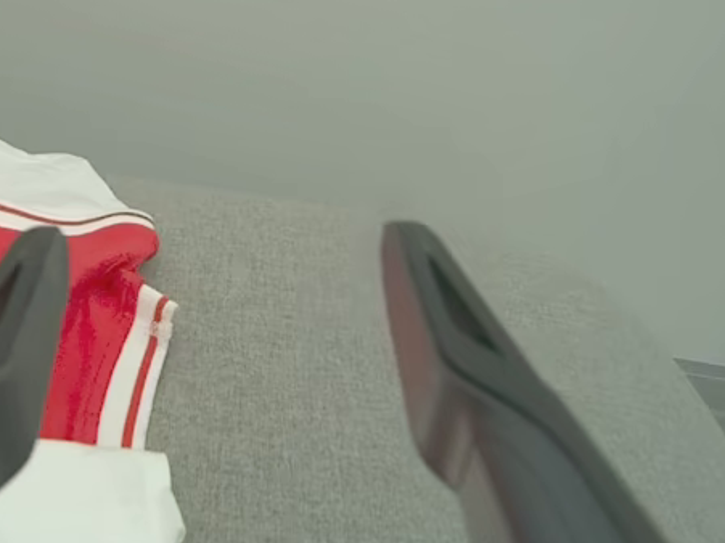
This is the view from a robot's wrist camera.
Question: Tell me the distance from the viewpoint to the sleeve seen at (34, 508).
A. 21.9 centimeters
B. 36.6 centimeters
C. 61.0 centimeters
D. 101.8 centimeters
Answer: A.

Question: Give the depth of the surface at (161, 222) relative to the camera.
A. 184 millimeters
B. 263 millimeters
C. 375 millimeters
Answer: C.

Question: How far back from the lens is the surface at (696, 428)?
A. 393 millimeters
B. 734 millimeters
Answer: A.

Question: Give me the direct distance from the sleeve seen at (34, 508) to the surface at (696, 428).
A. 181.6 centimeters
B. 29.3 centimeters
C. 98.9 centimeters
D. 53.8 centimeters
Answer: B.

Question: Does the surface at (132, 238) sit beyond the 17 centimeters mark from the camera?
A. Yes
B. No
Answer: A.

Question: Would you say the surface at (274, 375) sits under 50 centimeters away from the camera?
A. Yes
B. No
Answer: A.

